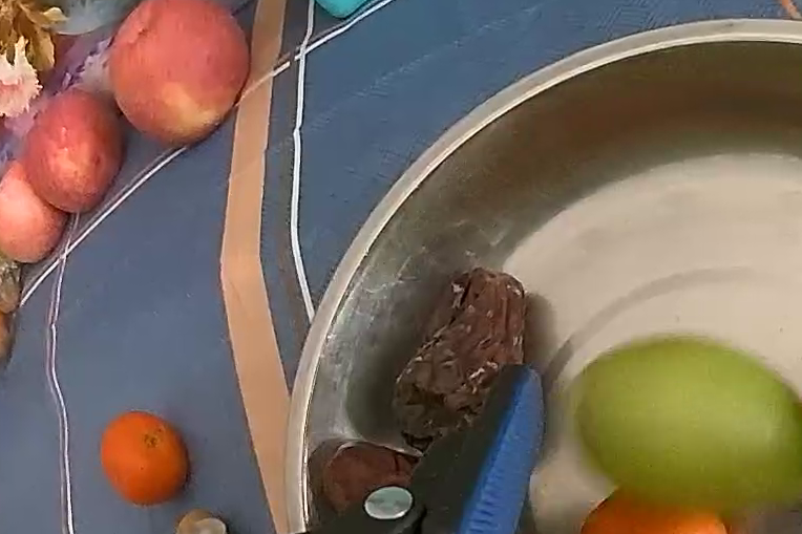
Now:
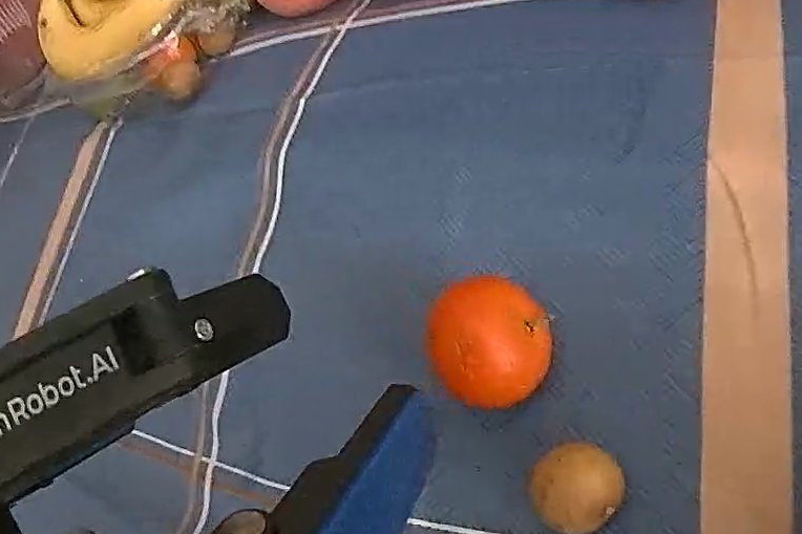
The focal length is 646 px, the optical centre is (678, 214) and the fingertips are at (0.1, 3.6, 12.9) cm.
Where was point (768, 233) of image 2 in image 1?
[259, 313]
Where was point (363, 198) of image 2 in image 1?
[94, 386]
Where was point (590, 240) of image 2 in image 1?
[185, 363]
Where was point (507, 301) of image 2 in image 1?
[131, 427]
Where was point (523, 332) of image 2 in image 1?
[145, 445]
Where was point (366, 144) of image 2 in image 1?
[86, 344]
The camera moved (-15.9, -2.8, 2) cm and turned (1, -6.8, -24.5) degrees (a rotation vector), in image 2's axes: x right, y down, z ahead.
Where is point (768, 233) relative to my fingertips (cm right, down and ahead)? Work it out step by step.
Match in image 1: (259, 313)
Lens distortion: too large to triangulate
Depth by eye ≈ 19.7 cm
Right of the camera = (x - centre x) × depth / focal length = (768 - 678) × 19.7 / 646 = 2.7 cm
Down from the camera = (y - centre y) × depth / focal length = (233 - 214) × 19.7 / 646 = 0.6 cm
From the fingertips = (right, down, depth) - fingertips = (2.7, 0.6, 19.7) - (0.1, 3.6, 12.9) = (2.6, -3.0, 6.8) cm
Between the fingers? no
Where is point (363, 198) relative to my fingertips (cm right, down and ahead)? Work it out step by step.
Match in image 1: (94, 386)
Lens distortion: too large to triangulate
Depth by eye ≈ 23.3 cm
Right of the camera ≈ -12.4 cm
Down from the camera ≈ -0.6 cm
From the fingertips = (right, down, depth) - fingertips = (-12.4, -0.6, 23.3) - (0.1, 3.6, 12.9) = (-12.5, -4.2, 10.4) cm
Between the fingers? no
